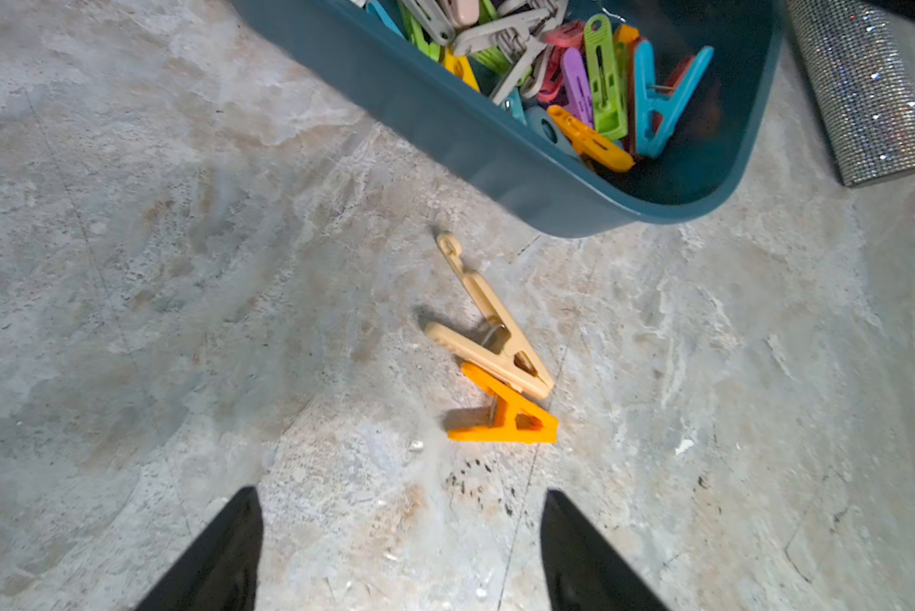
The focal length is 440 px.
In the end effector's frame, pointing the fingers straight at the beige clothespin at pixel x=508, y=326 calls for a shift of 4.6 centimeters to the right and 2.5 centimeters down.
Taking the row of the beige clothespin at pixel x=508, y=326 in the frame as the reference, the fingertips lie below it.
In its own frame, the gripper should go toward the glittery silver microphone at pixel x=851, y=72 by 27.2 centimeters to the right and 5.6 centimeters up.
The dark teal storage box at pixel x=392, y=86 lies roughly 13.1 centimeters from the fingertips.
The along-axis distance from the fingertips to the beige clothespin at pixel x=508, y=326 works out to 9.2 centimeters.
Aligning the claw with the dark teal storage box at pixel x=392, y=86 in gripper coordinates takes 0.3 centimeters to the left and 6.3 centimeters up.
